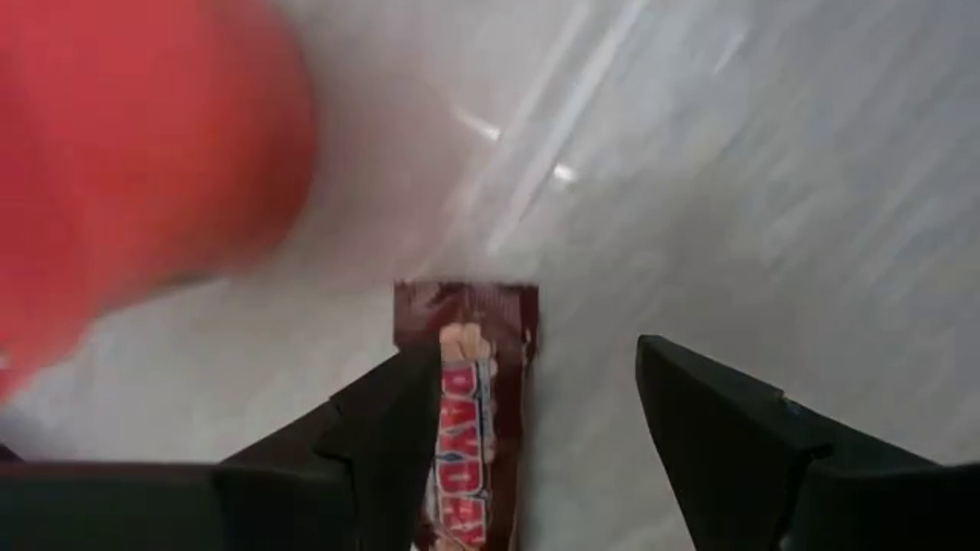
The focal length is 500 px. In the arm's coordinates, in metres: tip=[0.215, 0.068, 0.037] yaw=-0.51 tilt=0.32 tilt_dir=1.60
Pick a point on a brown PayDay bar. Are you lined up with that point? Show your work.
Brown PayDay bar: at (478, 314)
Where the gripper would land: (552, 330)
Error right in the image ≈ -0.021 m
Error up in the image ≈ 0.005 m
Image right, in the arm's axes = (cos(yaw), sin(yaw)) = (cos(-0.51), sin(-0.51)) = (0.873, -0.488)
Image up, in the arm's axes = (-sin(yaw), cos(yaw)) = (0.488, 0.873)
Move = error right × image right + error up × image up = -0.021 × (0.873, -0.488) + 0.005 × (0.488, 0.873) = (-0.016, 0.015) m
New position = tip + move = (0.215, 0.068) + (-0.016, 0.015) = (0.199, 0.083) m
Length of the move = √((-0.016)² + 0.015²) = 0.022 m
Lined up (within 0.02 m)? 0.022 ≥ 0.02, so no
